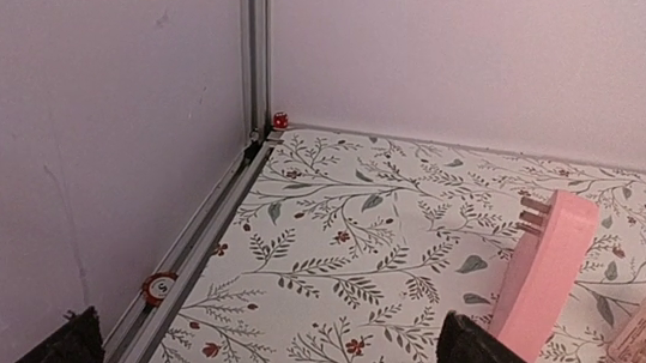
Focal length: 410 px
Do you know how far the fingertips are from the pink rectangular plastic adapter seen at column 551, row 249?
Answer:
7.4 inches
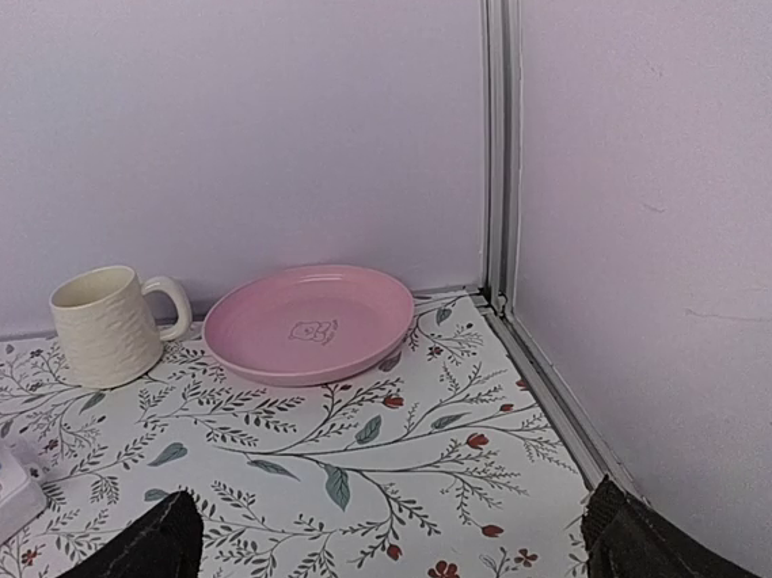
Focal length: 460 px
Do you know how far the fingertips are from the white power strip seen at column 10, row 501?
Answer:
11.2 inches
